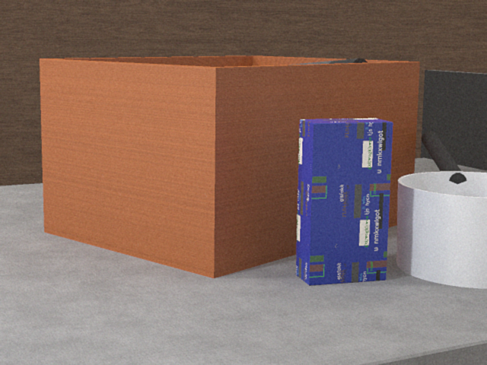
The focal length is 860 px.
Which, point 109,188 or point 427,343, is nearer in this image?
point 427,343

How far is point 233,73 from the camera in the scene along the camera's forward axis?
88.4 cm

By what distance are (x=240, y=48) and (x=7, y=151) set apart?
117.7cm

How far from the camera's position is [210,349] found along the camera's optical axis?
0.70 metres

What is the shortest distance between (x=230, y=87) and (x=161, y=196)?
148 mm

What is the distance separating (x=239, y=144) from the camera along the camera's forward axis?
90.4 cm

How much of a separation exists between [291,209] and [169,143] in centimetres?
16.6

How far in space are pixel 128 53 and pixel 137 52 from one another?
39 mm

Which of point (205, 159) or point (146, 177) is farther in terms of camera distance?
point (146, 177)

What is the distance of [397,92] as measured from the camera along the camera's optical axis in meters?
1.13

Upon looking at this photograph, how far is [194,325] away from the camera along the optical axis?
75.5cm

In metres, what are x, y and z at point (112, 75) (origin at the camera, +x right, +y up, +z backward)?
(-0.149, 0.121, -0.971)

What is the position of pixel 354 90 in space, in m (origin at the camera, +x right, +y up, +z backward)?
(0.137, 0.112, -1.052)

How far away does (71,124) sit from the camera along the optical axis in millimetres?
1032

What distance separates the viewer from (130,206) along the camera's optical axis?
0.98 metres

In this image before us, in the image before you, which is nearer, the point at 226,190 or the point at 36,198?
the point at 226,190

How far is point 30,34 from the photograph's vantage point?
3860mm

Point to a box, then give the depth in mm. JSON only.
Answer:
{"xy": [343, 200], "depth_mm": 873}
